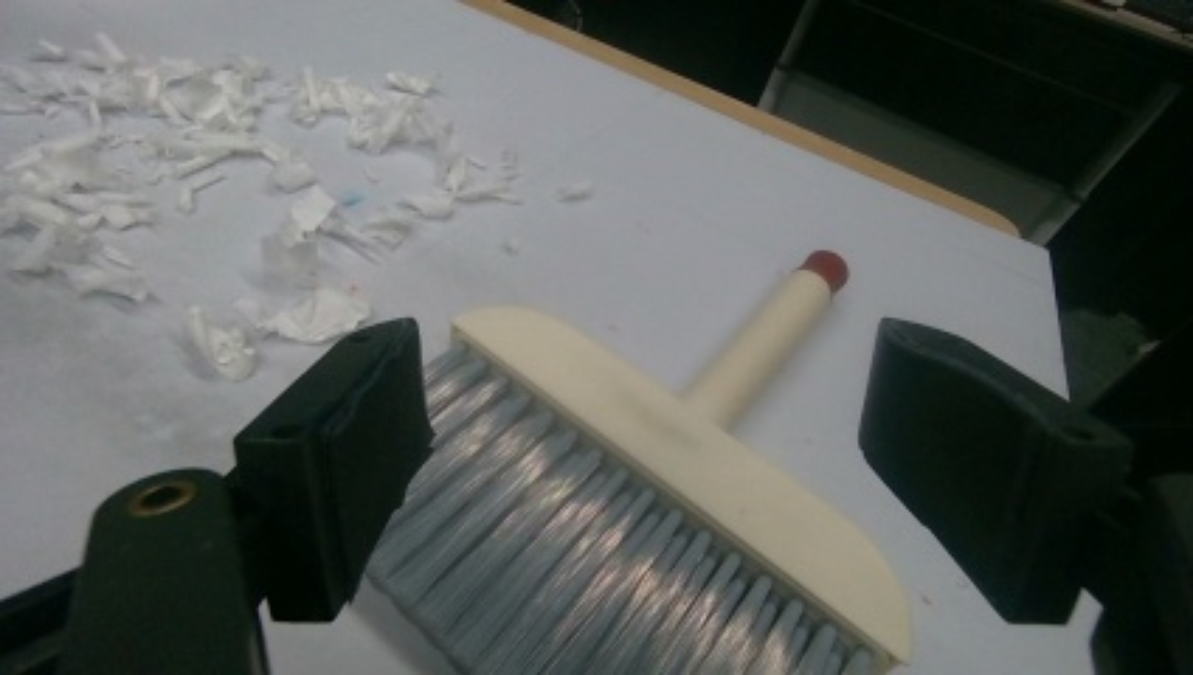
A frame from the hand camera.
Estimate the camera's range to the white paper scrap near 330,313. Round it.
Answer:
around 9 inches
